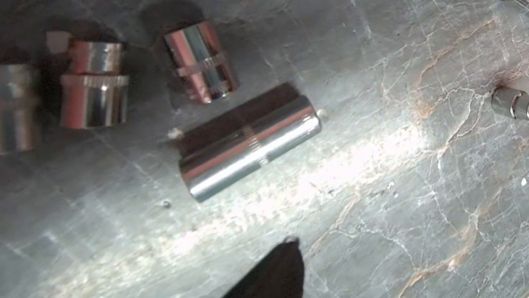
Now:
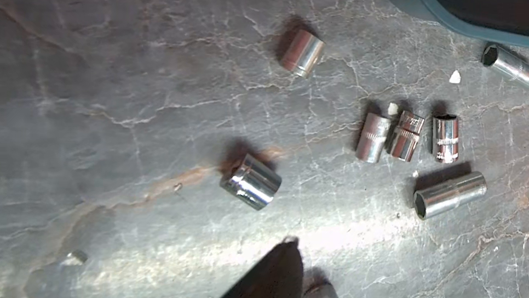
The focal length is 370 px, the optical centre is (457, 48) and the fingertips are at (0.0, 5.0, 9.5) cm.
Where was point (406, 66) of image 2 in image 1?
out of view
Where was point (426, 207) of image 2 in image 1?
[193, 182]
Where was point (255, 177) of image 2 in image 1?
out of view
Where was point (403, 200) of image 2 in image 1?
[167, 179]
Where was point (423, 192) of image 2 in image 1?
[191, 159]
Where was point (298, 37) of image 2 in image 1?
out of view
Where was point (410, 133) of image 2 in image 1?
[97, 76]
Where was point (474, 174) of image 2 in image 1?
[294, 101]
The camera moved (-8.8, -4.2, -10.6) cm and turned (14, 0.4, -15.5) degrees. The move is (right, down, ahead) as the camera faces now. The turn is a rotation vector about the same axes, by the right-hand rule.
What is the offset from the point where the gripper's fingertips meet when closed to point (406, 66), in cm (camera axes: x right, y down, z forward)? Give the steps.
In image 1: out of view, so can't triangulate
Depth by eye: about 22.8 cm
Right of the camera = (x - centre x) * depth / focal length = (406 - 457) * 22.8 / 370 = -3.1 cm
Down from the camera = (y - centre y) * depth / focal length = (66 - 48) * 22.8 / 370 = 1.1 cm
Offset = (right, down, depth) - fingertips = (-3.1, 1.1, 22.8) - (0.0, 5.0, 9.5) = (-3.1, -3.9, 13.3) cm
Between the fingers? no
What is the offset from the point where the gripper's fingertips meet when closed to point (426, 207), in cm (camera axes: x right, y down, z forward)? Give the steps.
In image 1: (193, 182)
Lens distortion: small
Corrected for the turn = (193, 182) rotated by (-14, -0.4, 15.5) degrees = (120, 207)
Shift in x = 120 - 426 = -306 px
Pixels from centre = 120 - 457 = -337 px
Depth = (focal length * move right - pixels from centre * move ahead) / shift = (370 * (-8.8) - (-337) * (-10.6)) / (-306) = (-3256 - 3572.2) / (-306) = -6828.2 / (-306) = 22.3 cm
Right of the camera: about -1.9 cm
Down from the camera: about 9.0 cm
Offset = (right, down, depth) - fingertips = (-1.9, 9.0, 22.3) - (0.0, 5.0, 9.5) = (-1.9, 4.0, 12.8) cm
Between the fingers? no
